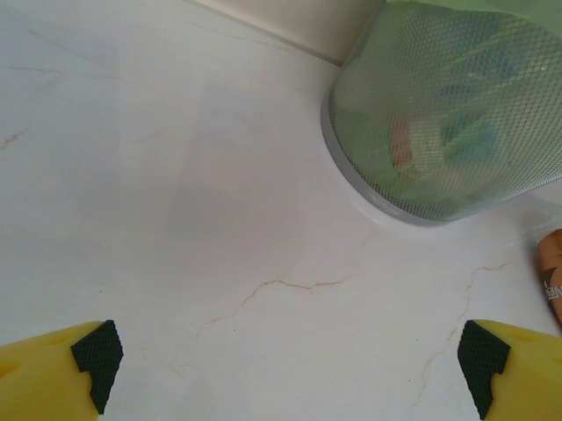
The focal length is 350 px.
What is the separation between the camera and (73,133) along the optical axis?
26.1 centimetres

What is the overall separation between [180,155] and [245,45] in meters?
0.173

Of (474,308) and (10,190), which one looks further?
(474,308)

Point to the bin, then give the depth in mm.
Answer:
[448,114], 249 mm

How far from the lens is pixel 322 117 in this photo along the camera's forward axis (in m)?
0.374

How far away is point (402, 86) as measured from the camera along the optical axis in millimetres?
270

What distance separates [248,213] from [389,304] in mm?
147

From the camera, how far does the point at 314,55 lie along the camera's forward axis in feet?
1.421

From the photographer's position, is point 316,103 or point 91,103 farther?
point 316,103

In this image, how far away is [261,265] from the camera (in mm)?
274

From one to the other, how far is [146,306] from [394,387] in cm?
19.9

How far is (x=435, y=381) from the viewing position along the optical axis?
28.7 cm

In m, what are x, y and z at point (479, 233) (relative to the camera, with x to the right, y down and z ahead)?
(0.228, 0.027, 0.395)

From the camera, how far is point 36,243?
0.721 ft

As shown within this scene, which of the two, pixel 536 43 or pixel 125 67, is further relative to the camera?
pixel 125 67

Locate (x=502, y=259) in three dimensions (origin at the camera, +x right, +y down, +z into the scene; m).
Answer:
(0.253, 0.056, 0.391)

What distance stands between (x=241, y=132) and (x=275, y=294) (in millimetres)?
154

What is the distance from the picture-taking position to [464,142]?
0.832ft
